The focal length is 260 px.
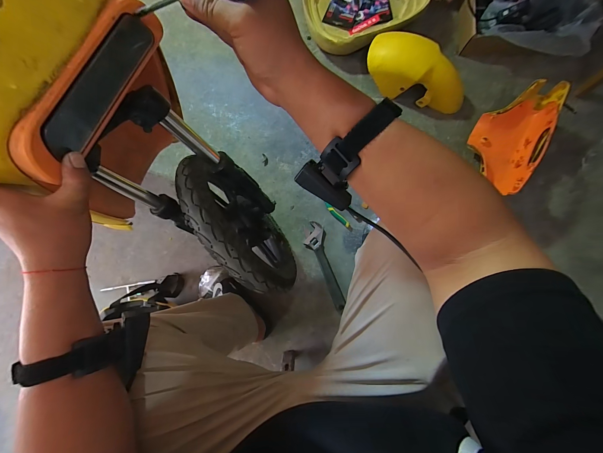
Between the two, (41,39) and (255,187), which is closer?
(41,39)

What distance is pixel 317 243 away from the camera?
0.824 m

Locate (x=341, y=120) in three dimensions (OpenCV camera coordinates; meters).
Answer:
(0.037, -0.099, 0.239)

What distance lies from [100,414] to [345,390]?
29.5 cm

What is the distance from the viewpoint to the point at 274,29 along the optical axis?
22.3cm

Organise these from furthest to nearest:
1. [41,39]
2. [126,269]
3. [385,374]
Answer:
[126,269] → [385,374] → [41,39]

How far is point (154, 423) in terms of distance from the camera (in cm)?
33.7

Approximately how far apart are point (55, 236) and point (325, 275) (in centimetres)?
66.6

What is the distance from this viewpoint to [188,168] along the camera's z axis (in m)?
0.502

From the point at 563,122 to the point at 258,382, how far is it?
120.6 centimetres

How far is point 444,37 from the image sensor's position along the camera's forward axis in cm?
87.9

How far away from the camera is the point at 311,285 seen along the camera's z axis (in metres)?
0.832

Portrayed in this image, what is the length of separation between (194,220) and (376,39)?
0.759 meters

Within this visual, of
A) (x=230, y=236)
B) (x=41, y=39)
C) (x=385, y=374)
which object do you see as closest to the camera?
(x=41, y=39)

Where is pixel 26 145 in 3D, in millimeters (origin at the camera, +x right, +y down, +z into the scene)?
(-249, -73, 232)

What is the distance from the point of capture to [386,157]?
9.08 inches

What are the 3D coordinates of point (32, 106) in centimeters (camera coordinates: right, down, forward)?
(-24.2, -10.8, 23.0)

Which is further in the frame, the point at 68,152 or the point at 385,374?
the point at 385,374

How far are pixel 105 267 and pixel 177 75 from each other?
70.7cm

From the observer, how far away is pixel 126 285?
84.9cm

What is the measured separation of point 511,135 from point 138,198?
99.9 cm

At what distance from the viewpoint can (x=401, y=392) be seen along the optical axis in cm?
30.9

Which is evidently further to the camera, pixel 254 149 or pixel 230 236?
pixel 254 149
